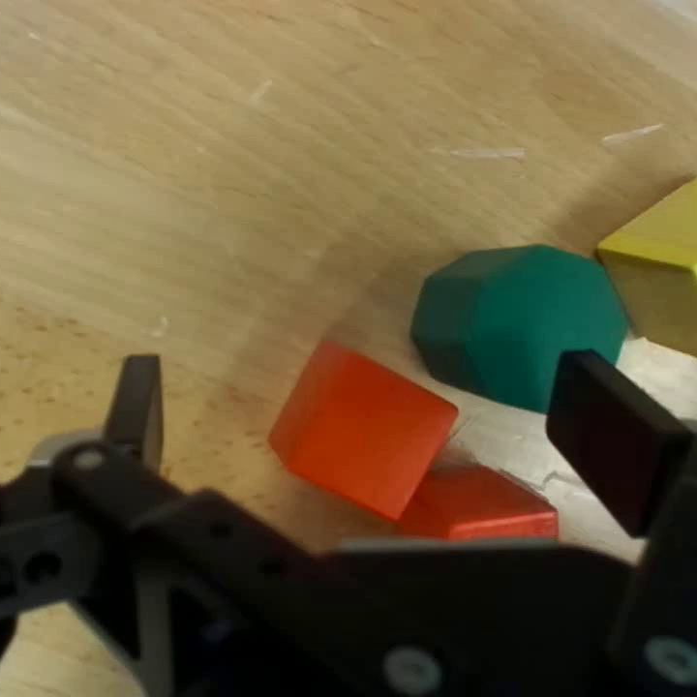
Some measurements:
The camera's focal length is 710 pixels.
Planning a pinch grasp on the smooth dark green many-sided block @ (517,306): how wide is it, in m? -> 0.050 metres
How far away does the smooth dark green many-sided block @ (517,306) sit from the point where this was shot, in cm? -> 16.0 centimetres
